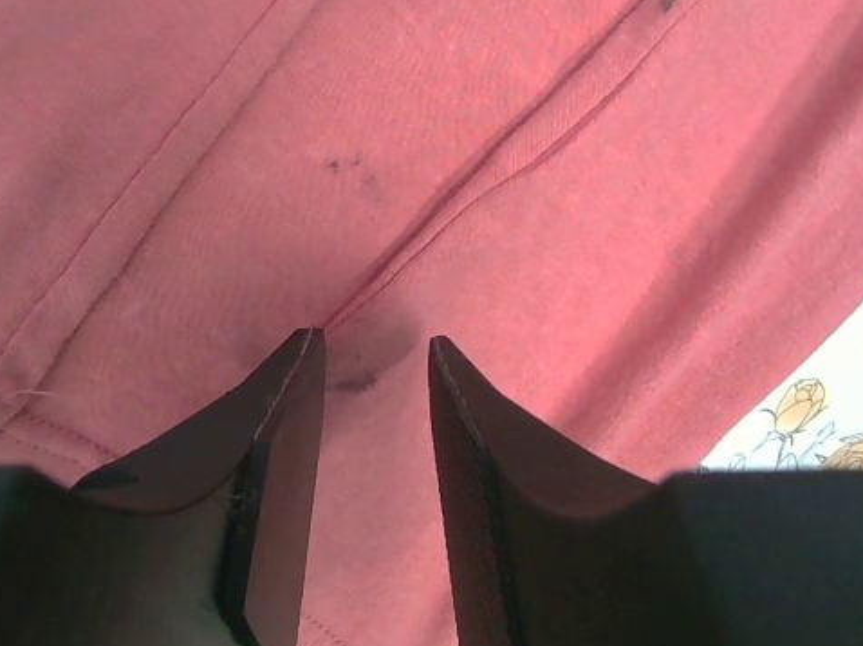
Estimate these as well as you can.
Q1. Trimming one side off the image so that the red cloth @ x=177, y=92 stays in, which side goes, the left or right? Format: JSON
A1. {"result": "right"}

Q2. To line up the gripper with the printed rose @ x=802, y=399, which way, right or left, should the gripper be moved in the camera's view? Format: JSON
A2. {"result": "right"}

